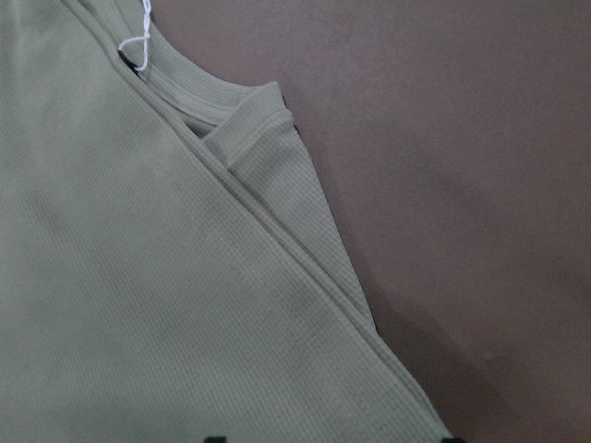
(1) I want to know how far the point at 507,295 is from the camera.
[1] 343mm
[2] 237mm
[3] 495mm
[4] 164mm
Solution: 4
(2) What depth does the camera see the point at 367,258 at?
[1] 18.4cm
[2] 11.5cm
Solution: 1
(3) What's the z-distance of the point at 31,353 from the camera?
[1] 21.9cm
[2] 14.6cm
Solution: 1
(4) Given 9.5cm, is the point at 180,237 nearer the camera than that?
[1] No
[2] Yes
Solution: 1
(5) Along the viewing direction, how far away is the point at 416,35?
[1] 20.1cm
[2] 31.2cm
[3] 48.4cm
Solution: 1
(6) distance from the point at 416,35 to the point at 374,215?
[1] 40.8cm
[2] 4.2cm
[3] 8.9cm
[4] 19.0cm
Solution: 3
